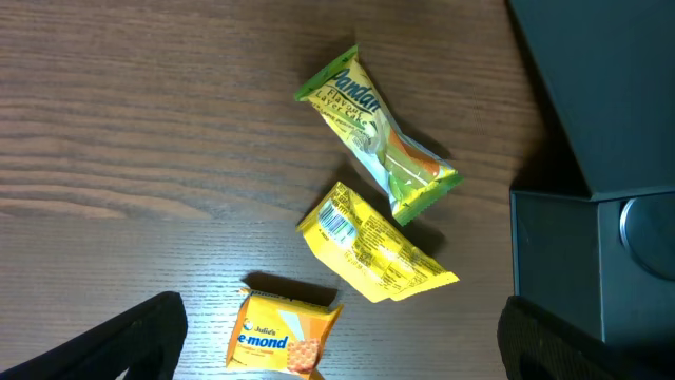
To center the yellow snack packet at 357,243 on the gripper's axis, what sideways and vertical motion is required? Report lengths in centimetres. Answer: 1.2 centimetres to the right; 6.0 centimetres down
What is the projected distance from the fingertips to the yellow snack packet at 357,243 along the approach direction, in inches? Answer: Around 4.7 inches
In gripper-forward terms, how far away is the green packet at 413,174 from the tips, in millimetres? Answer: Around 139 millimetres
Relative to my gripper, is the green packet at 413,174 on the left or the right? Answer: Right
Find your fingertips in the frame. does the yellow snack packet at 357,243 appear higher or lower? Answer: Higher
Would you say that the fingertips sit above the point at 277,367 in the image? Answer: Yes
